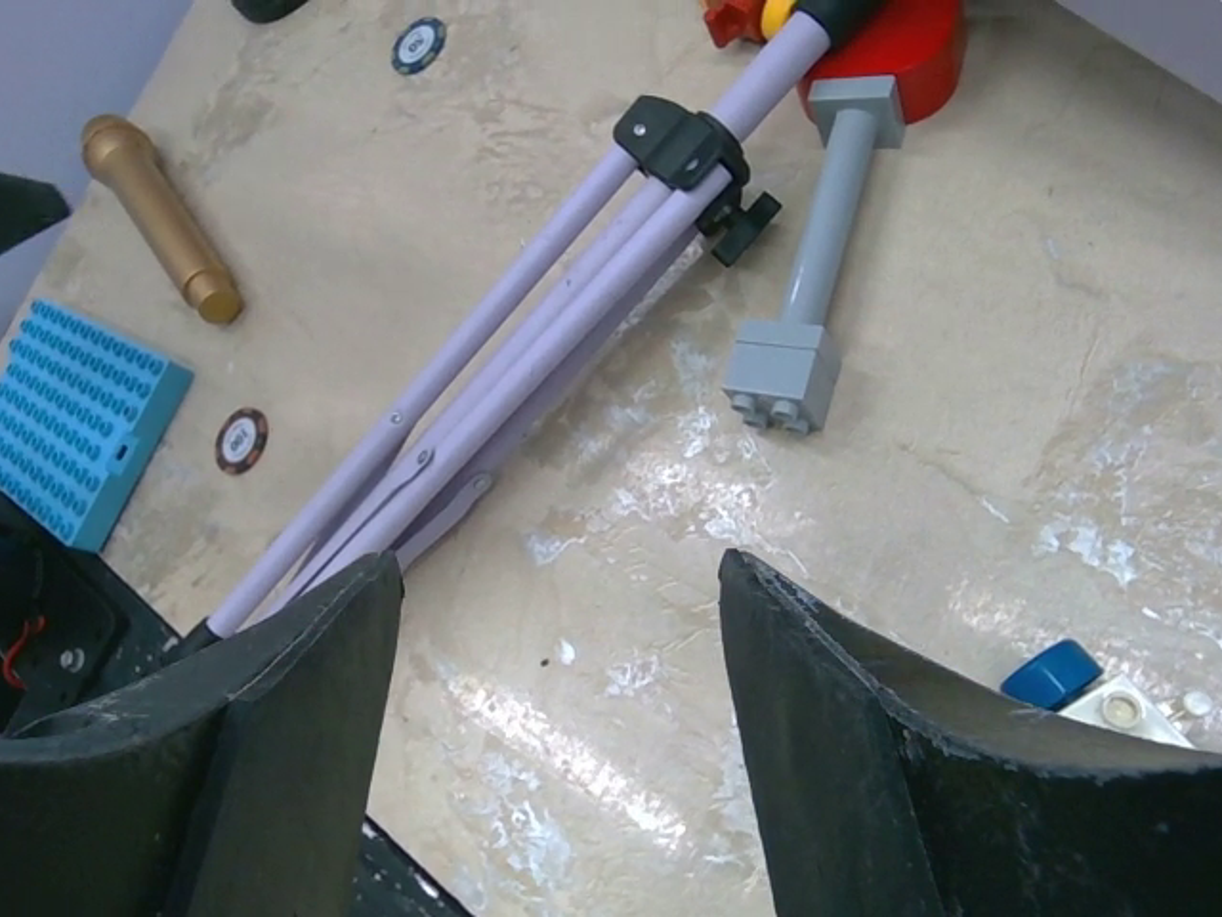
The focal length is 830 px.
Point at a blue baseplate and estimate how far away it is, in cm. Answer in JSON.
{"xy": [71, 419], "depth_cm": 53.1}
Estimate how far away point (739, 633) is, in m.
0.134
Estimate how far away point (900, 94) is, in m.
0.319
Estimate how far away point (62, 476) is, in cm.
51.8
